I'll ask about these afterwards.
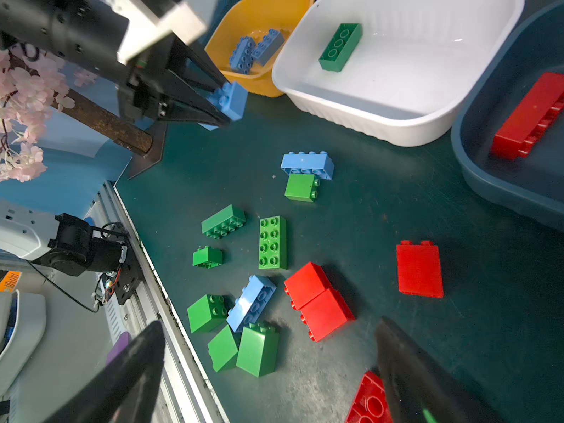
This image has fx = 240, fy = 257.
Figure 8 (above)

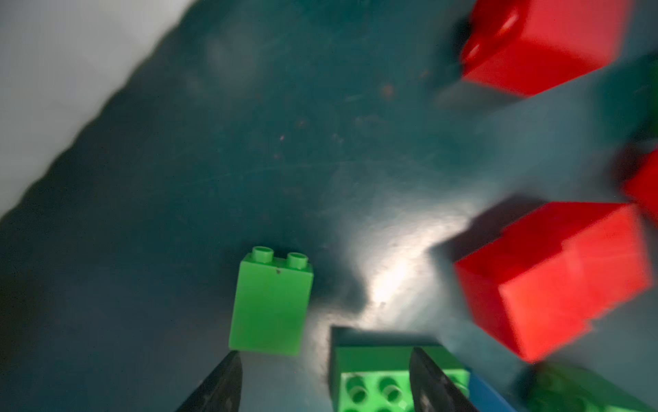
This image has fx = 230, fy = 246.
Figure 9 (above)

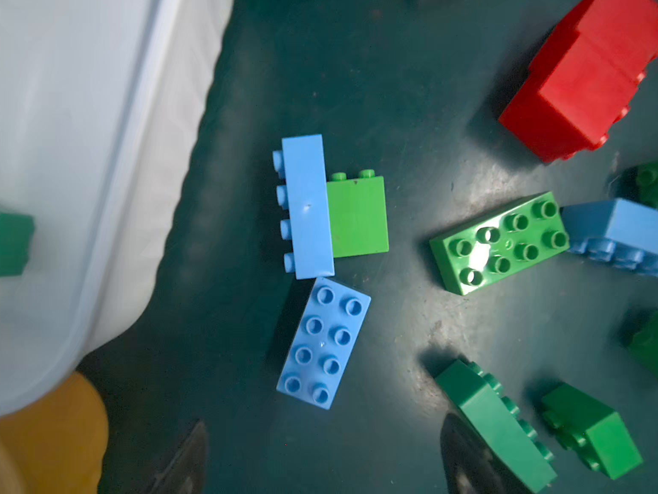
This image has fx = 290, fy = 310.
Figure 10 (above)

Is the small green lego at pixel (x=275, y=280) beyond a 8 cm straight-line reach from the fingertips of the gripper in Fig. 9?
no
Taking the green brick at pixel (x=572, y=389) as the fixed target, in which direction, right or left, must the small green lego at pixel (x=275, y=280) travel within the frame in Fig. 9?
right
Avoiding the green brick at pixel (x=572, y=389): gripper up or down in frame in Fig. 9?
up
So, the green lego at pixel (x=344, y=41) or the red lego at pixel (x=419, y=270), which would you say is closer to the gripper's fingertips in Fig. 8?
the red lego
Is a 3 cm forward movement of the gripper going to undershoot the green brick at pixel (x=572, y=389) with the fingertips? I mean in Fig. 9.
no
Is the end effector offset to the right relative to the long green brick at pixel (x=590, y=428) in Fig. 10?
no
